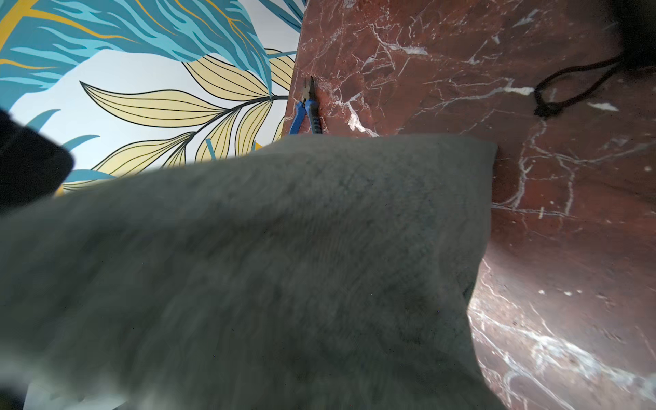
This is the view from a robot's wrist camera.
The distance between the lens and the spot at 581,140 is 0.17 meters.
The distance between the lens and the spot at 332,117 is 0.40 meters.
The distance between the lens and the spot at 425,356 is 0.08 meters.
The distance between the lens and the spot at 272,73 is 0.54 meters.
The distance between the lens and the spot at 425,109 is 0.27 meters.
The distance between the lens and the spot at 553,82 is 0.19 meters.
